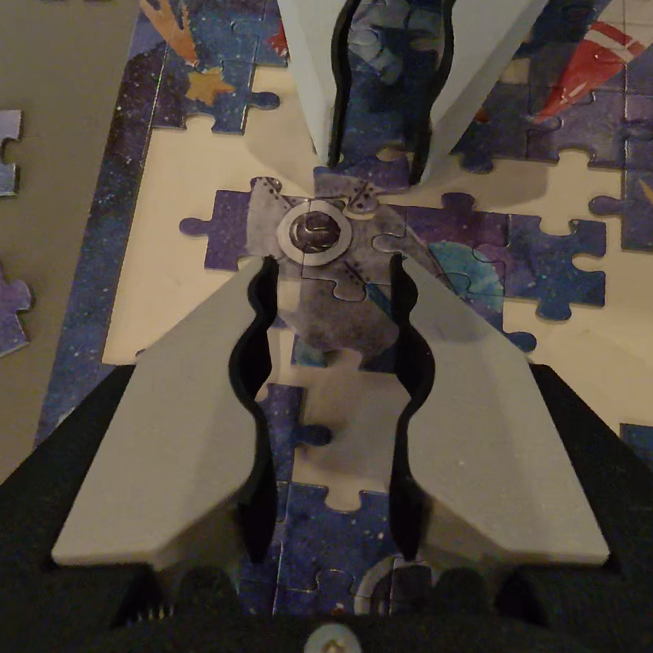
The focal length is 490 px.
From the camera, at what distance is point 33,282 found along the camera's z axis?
0.526 feet

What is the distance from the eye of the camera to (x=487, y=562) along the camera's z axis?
0.064 metres

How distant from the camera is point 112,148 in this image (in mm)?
168

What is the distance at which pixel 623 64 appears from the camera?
0.538 feet

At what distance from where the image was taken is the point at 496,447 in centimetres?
7.8

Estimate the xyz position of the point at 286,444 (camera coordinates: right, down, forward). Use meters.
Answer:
(-0.011, 0.034, 0.145)

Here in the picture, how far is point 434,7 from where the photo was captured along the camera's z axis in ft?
0.564

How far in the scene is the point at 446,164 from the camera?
160 mm

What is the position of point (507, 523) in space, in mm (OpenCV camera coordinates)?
(25, 27, 67)

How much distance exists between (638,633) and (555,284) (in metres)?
0.112

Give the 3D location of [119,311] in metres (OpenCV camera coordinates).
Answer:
(-0.064, -0.005, 0.156)

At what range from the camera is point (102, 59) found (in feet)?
0.575

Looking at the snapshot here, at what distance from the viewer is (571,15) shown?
0.553 ft

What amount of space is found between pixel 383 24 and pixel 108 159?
106mm
